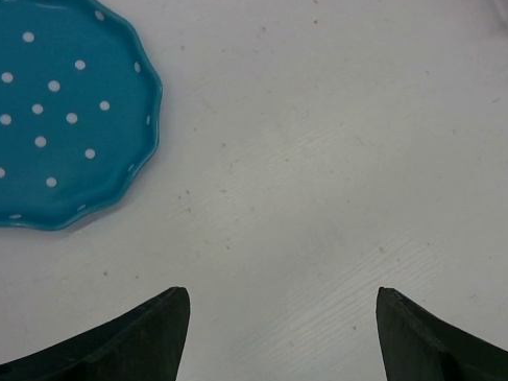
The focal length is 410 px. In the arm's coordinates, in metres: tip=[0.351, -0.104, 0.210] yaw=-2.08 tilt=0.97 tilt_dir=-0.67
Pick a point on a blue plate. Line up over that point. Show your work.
Blue plate: pixel (61, 87)
Where the gripper would land: (236, 287)
Error right in the image ≈ -0.139 m
Error up in the image ≈ 0.157 m
Image right, in the arm's axes = (cos(yaw), sin(yaw)) = (cos(-2.08), sin(-2.08)) = (-0.487, -0.873)
Image up, in the arm's axes = (-sin(yaw), cos(yaw)) = (0.873, -0.487)
Move = error right × image right + error up × image up = -0.139 × (-0.487, -0.873) + 0.157 × (0.873, -0.487) = (0.205, 0.045) m
Goal = tip + move = (0.351, -0.104) + (0.205, 0.045) = (0.556, -0.059) m
Length of the move = √(0.205² + 0.045²) = 0.210 m
Already lined up (within 0.02 m)? 0.210 ≥ 0.02, so no
